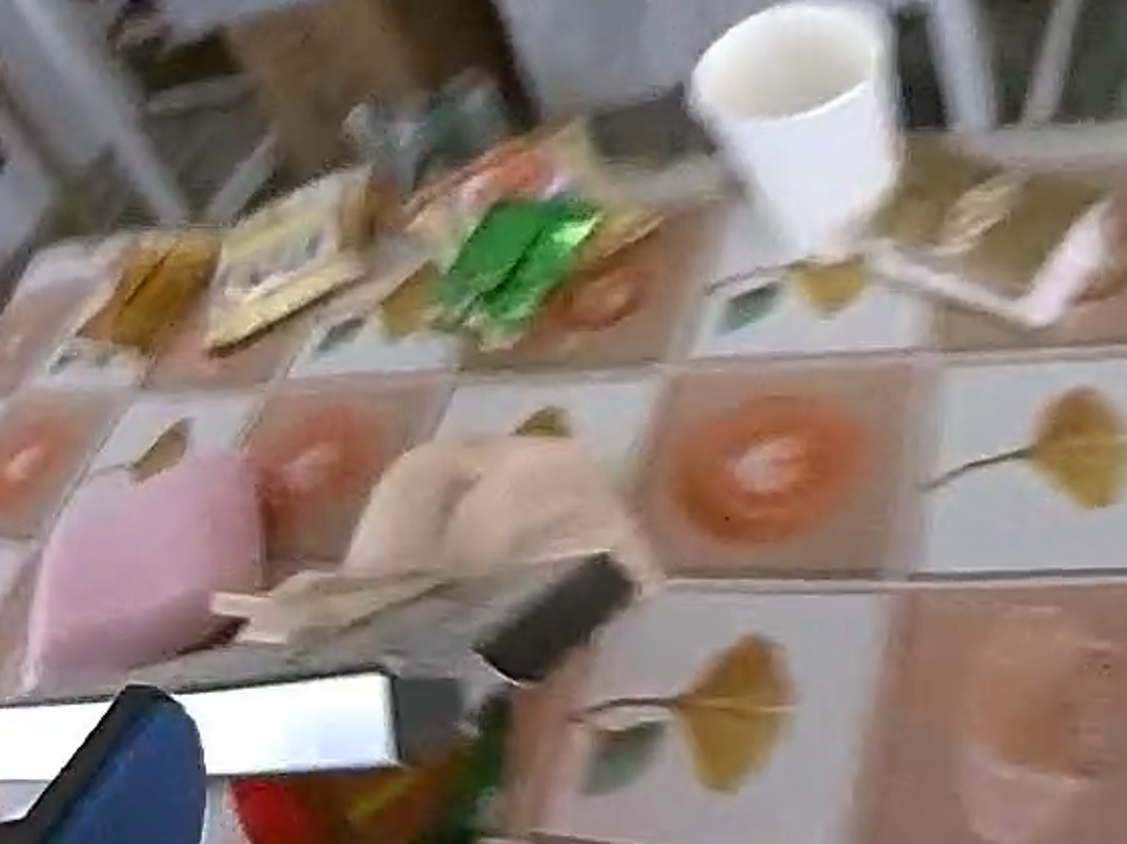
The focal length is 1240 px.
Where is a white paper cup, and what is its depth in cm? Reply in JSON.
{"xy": [792, 91], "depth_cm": 45.7}
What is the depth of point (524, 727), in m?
0.361
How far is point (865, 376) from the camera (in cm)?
42.6
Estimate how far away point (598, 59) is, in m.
1.468
